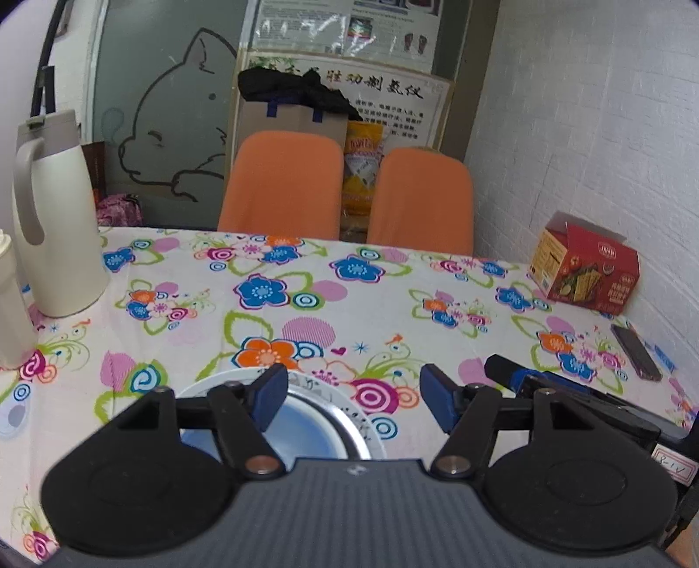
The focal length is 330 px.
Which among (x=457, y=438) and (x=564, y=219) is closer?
(x=457, y=438)

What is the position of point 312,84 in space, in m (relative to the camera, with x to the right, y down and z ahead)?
(-0.192, -0.812, 1.088)

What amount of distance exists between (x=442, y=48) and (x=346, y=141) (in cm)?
63.5

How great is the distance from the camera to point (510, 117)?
104.7 cm

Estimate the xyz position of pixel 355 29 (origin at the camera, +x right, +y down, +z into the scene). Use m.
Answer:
(-0.022, -1.107, 1.056)

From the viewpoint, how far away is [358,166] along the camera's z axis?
128.5 cm

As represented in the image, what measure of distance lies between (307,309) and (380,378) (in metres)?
0.140

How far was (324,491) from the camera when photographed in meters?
0.051

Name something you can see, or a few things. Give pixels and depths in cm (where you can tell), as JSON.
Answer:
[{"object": "red snack box", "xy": [586, 266], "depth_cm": 52.8}, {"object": "white plate", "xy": [350, 404], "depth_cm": 24.4}, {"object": "dark phone", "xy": [638, 352]}, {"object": "cream jug", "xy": [53, 218]}]

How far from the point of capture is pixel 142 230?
52.2 cm

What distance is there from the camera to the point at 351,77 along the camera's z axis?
118.2 centimetres

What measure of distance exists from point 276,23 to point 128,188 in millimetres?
1083

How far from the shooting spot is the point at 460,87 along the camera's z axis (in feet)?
4.031

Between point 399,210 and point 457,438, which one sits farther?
point 399,210

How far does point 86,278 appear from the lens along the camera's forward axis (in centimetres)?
31.3

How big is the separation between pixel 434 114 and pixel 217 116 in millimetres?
989

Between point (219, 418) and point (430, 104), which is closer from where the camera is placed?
point (219, 418)

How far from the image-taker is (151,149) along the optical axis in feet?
4.053
